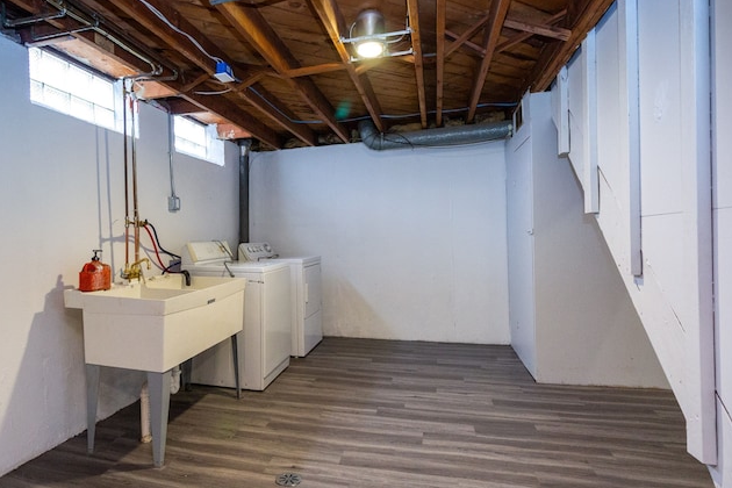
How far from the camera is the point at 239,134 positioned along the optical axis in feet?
10.0

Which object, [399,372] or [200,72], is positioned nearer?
[200,72]

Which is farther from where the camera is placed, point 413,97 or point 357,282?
point 357,282

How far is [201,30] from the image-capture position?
1.76 meters

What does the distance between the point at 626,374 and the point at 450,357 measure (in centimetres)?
127

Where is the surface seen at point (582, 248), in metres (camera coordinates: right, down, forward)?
(1.57, 0.03, 2.27)

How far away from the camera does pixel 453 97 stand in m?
2.74

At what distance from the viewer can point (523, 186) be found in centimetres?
255

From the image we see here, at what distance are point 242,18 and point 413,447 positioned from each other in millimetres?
2339

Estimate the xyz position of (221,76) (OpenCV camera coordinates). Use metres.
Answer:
(-0.88, -1.02, 1.89)

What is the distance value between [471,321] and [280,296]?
6.28ft

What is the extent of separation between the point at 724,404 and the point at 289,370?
248cm

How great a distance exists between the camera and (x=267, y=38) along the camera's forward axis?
174 cm

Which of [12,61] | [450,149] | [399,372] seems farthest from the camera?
[450,149]

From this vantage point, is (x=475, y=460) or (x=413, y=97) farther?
(x=413, y=97)

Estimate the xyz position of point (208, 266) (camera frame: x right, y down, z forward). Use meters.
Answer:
(-1.21, 0.17, 2.40)

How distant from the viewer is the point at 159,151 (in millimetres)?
2362

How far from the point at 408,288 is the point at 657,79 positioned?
2509mm

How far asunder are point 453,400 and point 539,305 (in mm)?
939

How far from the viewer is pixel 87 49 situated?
1.68 m

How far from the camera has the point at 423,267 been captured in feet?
10.8

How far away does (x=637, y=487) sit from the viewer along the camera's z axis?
1.39m

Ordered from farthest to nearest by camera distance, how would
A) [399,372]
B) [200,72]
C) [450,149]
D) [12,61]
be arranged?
[450,149] > [399,372] > [200,72] > [12,61]
